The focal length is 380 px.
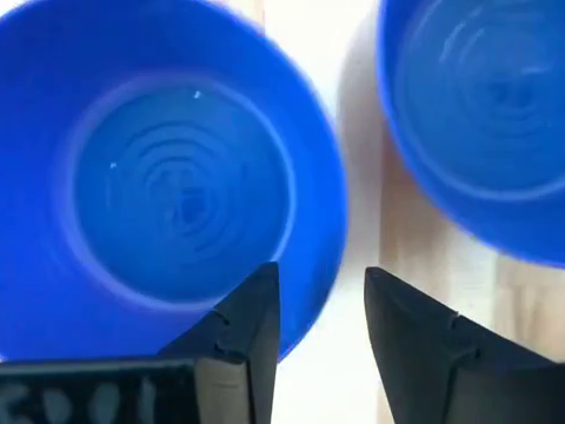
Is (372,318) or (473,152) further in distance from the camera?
(473,152)

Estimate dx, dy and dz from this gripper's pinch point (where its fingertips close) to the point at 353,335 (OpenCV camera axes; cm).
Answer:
(1.7, 3.1, 4.7)

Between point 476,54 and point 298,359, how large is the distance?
0.456 ft

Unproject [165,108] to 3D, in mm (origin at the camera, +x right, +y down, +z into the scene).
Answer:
(-44, -39, 145)

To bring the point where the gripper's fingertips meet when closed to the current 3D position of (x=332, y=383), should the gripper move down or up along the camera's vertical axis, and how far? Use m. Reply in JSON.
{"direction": "down", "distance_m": 0.052}

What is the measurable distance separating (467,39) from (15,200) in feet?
0.564

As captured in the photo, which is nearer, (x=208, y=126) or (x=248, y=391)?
(x=248, y=391)

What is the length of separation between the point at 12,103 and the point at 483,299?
0.600 ft

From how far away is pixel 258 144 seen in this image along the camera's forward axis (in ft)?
0.480

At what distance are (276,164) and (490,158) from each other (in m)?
0.082

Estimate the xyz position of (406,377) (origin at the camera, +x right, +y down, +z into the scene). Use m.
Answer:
(0.025, 0.033, 0.075)

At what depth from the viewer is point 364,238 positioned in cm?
15.1

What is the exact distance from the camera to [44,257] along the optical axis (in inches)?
5.40

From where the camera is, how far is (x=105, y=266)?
0.497 feet

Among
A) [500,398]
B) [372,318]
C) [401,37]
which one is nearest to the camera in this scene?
[500,398]

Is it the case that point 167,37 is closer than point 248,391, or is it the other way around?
point 248,391

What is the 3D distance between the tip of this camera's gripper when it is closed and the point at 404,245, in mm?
56

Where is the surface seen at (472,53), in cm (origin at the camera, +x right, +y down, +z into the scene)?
(7.1, -5.9, 14.1)

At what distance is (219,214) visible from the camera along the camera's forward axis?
0.493 feet

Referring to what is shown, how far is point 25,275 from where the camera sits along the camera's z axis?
0.427ft

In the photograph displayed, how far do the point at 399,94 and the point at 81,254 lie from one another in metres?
0.136

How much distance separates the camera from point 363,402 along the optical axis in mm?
160

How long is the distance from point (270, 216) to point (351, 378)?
7.7cm

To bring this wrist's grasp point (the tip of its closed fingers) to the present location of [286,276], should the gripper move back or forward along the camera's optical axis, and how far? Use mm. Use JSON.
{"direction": "forward", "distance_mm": 29}

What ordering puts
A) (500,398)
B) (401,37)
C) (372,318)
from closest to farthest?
(500,398) < (372,318) < (401,37)

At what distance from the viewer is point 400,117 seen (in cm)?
14.1

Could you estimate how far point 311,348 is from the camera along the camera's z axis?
15.8 cm
